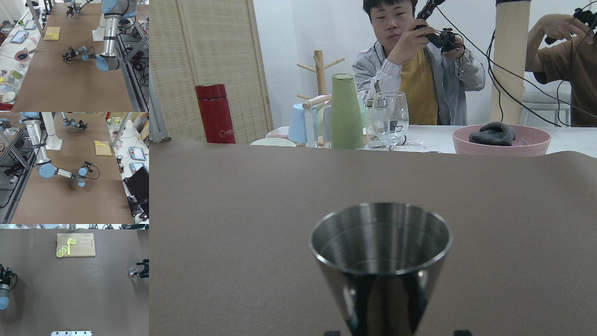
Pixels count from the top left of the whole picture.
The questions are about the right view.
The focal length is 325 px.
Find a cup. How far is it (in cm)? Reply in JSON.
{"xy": [380, 258], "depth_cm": 13.4}
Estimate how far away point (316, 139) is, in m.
0.796
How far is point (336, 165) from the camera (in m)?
0.539
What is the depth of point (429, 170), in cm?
49.5
